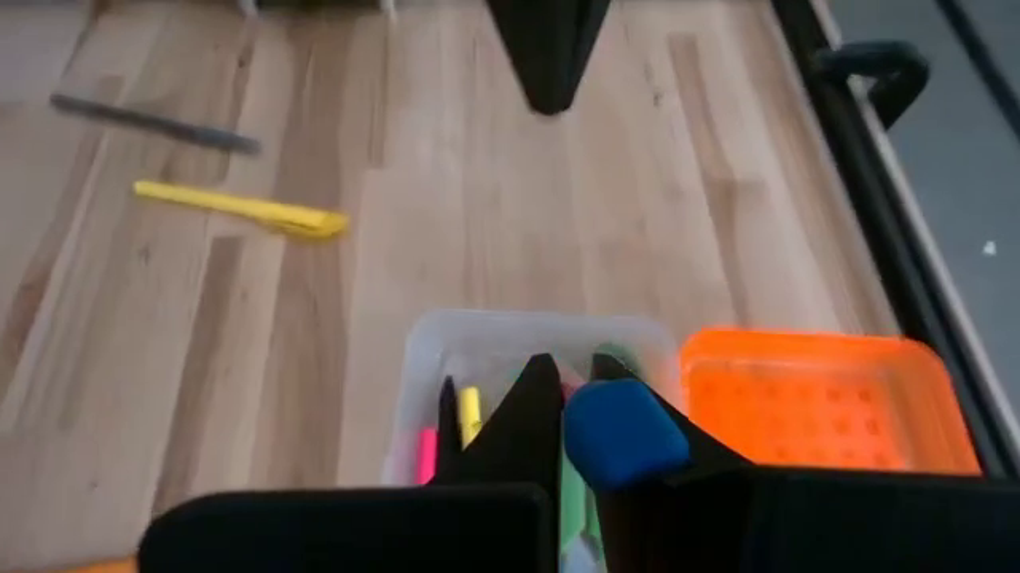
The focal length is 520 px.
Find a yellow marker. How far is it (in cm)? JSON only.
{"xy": [316, 223], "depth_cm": 30.5}
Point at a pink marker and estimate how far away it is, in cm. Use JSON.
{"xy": [431, 436], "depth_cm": 25.6}
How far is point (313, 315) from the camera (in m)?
0.289
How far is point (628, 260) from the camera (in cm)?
31.1
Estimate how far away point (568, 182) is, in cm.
33.4
